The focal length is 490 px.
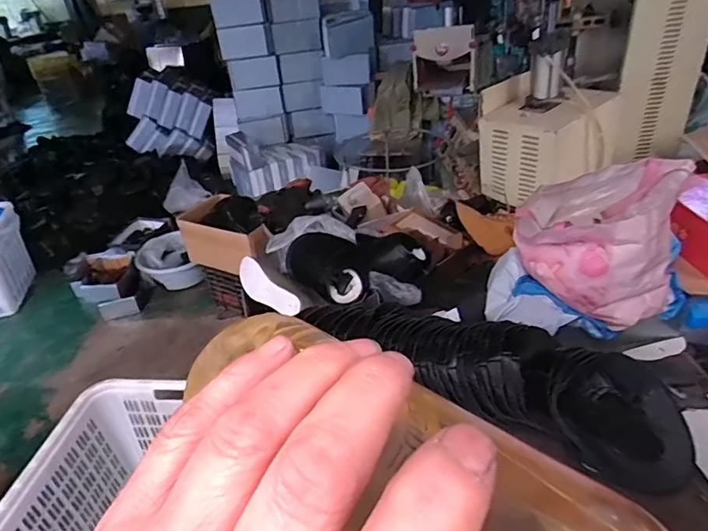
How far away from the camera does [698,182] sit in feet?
4.427

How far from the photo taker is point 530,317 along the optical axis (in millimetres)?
1084

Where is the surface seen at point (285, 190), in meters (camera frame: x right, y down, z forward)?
(-0.227, -0.244, 1.580)

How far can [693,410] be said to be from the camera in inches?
36.55

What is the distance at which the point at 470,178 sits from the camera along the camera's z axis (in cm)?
217.1

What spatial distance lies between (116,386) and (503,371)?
128.2 centimetres

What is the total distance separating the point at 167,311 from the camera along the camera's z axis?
276.4 cm

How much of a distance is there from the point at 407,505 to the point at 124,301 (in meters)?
2.774

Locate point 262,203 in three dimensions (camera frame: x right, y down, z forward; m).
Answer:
(-0.304, -0.205, 1.584)

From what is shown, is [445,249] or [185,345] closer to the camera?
[445,249]

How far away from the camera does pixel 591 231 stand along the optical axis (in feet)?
3.086

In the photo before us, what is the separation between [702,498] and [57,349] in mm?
2634

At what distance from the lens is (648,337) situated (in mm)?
1170

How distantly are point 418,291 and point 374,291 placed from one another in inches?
5.23

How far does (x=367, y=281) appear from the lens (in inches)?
46.44

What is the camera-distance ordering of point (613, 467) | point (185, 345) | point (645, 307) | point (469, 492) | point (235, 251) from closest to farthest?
point (469, 492), point (613, 467), point (645, 307), point (235, 251), point (185, 345)

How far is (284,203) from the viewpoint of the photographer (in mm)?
1578

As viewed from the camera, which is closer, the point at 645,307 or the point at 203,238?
the point at 645,307

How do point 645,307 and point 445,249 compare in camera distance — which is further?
point 445,249

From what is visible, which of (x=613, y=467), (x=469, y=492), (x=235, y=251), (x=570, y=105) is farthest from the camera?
(x=235, y=251)

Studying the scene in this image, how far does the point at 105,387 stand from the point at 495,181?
140.6 cm

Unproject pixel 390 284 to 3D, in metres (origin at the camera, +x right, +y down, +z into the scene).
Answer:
(0.087, 0.047, 1.207)

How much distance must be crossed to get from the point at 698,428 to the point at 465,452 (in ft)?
3.390
